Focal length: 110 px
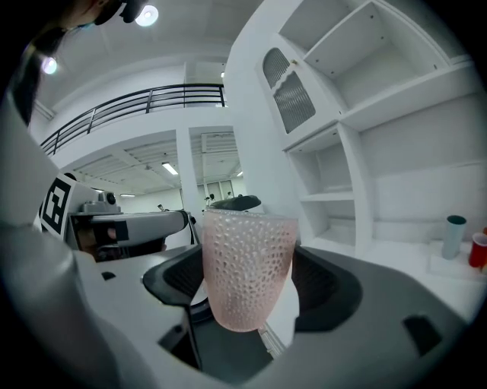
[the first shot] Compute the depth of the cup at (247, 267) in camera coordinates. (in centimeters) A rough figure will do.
7 centimeters.
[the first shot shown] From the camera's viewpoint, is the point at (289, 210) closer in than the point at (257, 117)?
Yes.
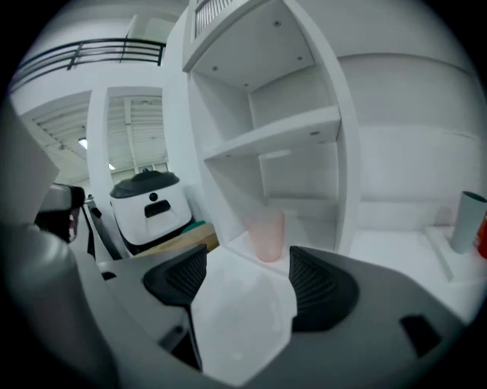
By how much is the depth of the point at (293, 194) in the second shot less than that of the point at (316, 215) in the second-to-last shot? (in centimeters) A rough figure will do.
18 centimeters.
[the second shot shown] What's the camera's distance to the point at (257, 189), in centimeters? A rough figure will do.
41 centimeters.
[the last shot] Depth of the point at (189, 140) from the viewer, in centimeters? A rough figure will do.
76 centimeters.
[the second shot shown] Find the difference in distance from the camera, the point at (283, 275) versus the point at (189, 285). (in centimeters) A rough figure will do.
13 centimeters.
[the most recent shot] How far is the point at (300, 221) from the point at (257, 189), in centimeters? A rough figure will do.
18 centimeters.
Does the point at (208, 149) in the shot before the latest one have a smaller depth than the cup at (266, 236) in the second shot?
No.
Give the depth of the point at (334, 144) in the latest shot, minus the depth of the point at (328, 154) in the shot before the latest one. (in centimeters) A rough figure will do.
-28 centimeters.
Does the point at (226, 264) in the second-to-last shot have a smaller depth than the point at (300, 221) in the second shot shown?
Yes.
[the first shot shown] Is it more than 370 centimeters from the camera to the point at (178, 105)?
No.
